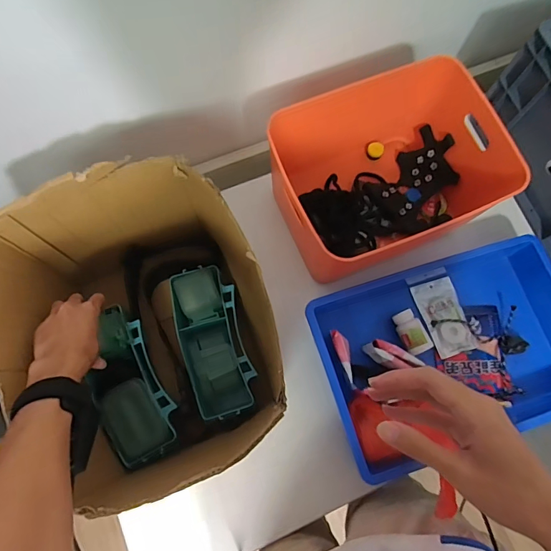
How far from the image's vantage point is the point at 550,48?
0.622m

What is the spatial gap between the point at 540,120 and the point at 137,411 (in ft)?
2.693

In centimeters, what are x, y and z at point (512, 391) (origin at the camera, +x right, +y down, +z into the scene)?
(40.7, 20.0, 68.8)

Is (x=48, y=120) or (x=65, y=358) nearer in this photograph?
(x=65, y=358)

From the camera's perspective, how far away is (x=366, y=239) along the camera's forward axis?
0.706 m

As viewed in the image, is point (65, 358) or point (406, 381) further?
point (65, 358)

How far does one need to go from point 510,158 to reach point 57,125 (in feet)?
2.581

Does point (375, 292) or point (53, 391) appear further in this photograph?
point (375, 292)

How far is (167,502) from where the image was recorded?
0.655m

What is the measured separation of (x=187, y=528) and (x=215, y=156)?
27.32 inches

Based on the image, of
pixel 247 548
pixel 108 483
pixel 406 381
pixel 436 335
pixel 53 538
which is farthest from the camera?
pixel 436 335

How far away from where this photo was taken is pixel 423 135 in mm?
775

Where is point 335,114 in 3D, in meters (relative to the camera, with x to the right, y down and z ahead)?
(0.118, -0.315, 0.783)

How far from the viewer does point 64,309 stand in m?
0.488

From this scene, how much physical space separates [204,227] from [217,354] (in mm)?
211

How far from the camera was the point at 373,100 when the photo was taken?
0.778m

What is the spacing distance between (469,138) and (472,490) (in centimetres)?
59.2

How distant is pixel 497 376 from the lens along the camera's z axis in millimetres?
698

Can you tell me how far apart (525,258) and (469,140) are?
240mm

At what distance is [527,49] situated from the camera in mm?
659

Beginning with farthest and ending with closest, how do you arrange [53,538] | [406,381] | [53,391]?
[53,391] > [406,381] > [53,538]

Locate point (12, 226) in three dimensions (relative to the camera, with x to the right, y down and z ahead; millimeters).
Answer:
(-319, -59, 486)

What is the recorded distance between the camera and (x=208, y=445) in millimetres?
595
